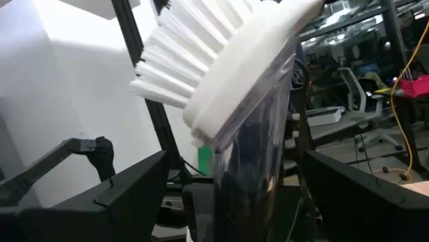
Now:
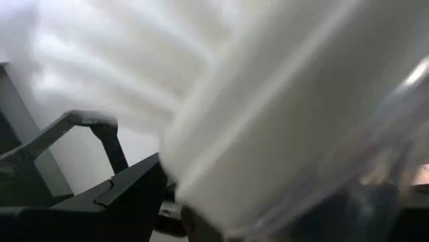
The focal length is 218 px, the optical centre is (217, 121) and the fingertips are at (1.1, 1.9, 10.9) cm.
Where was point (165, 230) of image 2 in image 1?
[166, 224]
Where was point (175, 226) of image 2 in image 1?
[176, 219]
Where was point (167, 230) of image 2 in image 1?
[168, 224]
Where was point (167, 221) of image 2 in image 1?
[168, 214]
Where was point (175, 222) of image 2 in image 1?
[177, 214]
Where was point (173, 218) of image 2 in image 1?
[175, 209]
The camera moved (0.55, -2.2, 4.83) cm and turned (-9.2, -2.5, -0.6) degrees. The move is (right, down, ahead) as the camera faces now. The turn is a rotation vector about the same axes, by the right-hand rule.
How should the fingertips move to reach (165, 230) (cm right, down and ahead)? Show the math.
Same point in image 1: (166, 224)
Lens distortion: small
With the camera's turn undone = (166, 224) rotated by (9.2, 2.5, 0.6) degrees = (178, 183)
Parallax in y = 183 - 230 = -47 px
Pixels from centre = 183 - 121 = 62 px
Depth = (focal length * move down - pixels from centre * move ahead) / parallax = (218 * (-2.2) - 62 * 4.83) / (-47) = (-479.6 - 299.46) / (-47) = -779.06 / (-47) = 16.6 cm
Right of the camera = (x - centre x) * depth / focal length = (165 - 217) * 16.6 / 218 = -4.0 cm
Down from the camera = (y - centre y) * depth / focal length = (230 - 121) * 16.6 / 218 = 8.3 cm
From the fingertips = (right, down, depth) - fingertips = (-4.0, 8.3, 16.6) - (1.1, 1.9, 10.9) = (-5.1, 6.4, 5.7) cm
Between the fingers? no
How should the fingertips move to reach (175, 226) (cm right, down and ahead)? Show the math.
Same point in image 1: (176, 219)
Lens distortion: small
With the camera's turn undone = (176, 219) rotated by (9.2, 2.5, 0.6) degrees = (187, 179)
Parallax in y = 179 - 226 = -47 px
Pixels from centre = 179 - 121 = 58 px
Depth = (focal length * move down - pixels from centre * move ahead) / parallax = (218 * (-2.2) - 58 * 4.83) / (-47) = (-479.6 - 280.14) / (-47) = -759.74 / (-47) = 16.2 cm
Right of the camera = (x - centre x) * depth / focal length = (175 - 217) * 16.2 / 218 = -3.1 cm
Down from the camera = (y - centre y) * depth / focal length = (226 - 121) * 16.2 / 218 = 7.8 cm
From the fingertips = (right, down, depth) - fingertips = (-3.1, 7.8, 16.2) - (1.1, 1.9, 10.9) = (-4.2, 5.9, 5.3) cm
Between the fingers? no
